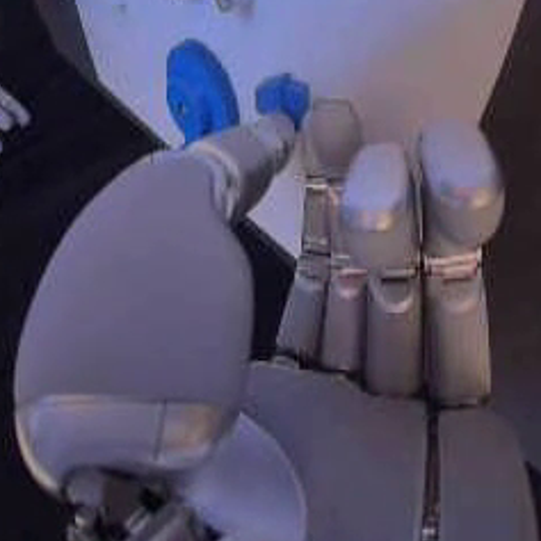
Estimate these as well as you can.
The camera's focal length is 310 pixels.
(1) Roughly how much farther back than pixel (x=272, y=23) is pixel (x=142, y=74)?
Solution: 4.6 inches
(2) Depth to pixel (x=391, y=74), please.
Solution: 3.9 inches
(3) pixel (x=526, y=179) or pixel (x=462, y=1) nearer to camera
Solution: pixel (x=462, y=1)
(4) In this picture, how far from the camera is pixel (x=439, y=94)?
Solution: 3.6 inches
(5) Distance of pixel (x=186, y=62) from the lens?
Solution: 6.5 inches
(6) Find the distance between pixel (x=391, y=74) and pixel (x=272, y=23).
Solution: 2.3 inches
